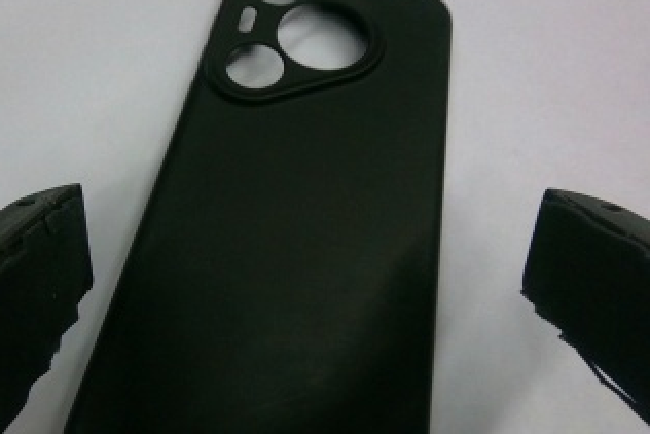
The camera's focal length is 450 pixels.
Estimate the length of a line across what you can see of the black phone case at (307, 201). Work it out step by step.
True size ≈ 7.6 cm
Edges: (152, 193), (440, 209)
Size in the image = √((440 - 152)² + (209 - 193)²) = 288 px
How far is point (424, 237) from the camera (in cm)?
11.4
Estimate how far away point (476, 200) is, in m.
0.130
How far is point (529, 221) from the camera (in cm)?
12.8
